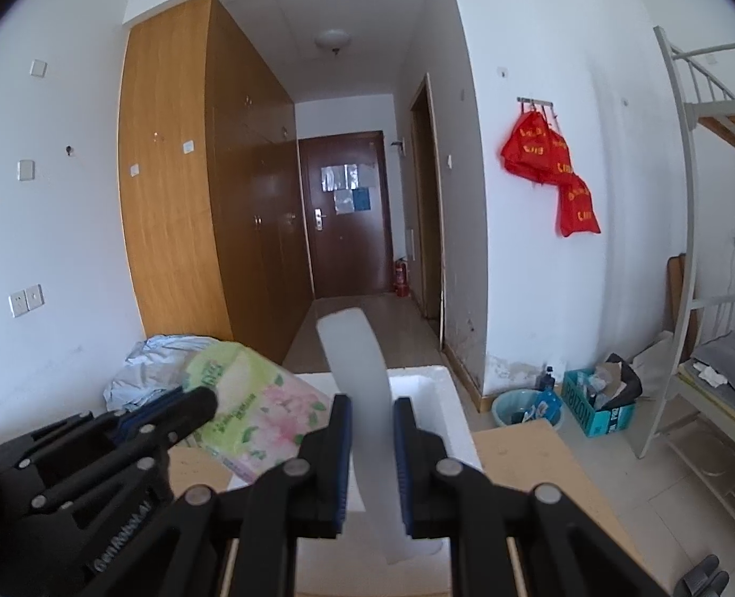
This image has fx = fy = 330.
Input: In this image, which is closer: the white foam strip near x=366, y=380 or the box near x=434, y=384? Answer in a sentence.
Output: Depth-wise, of the white foam strip near x=366, y=380 and the box near x=434, y=384, the nearer is the white foam strip.
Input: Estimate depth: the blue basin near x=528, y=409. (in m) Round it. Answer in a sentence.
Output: The camera is separated from the blue basin near x=528, y=409 by 1.4 metres.
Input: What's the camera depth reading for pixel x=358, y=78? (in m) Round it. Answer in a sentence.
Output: The estimated depth of pixel x=358, y=78 from the camera is 2.9 metres.
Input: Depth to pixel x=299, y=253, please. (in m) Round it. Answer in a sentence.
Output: The distance from the camera to pixel x=299, y=253 is 3.5 metres.
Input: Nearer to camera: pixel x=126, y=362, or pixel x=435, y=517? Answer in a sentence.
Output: Between pixel x=126, y=362 and pixel x=435, y=517, the one more in the foreground is pixel x=435, y=517.
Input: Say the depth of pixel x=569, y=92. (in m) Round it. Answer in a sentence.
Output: Pixel x=569, y=92 is at a depth of 1.1 metres.
